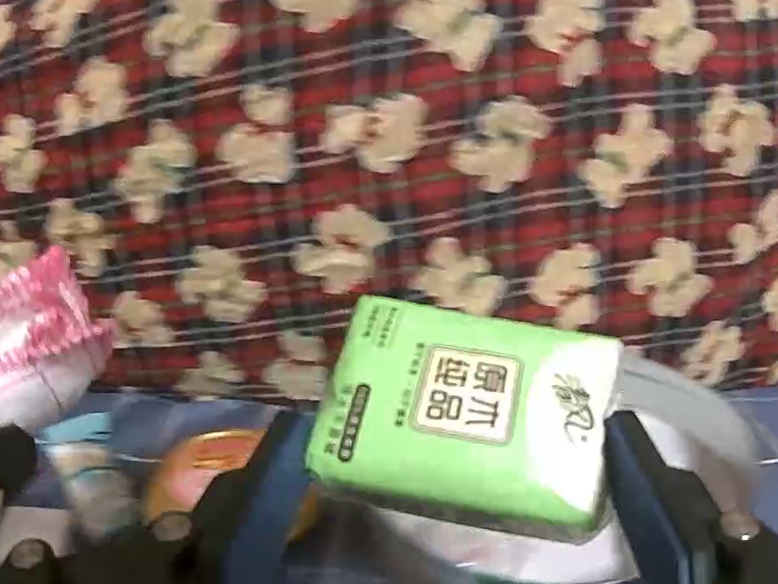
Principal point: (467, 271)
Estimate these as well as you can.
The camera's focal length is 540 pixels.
Q1. Measured from the camera, what are the coordinates of the green tissue pack along x right, y down, z forward? Please use mm.
A1. (1, 29, 113)

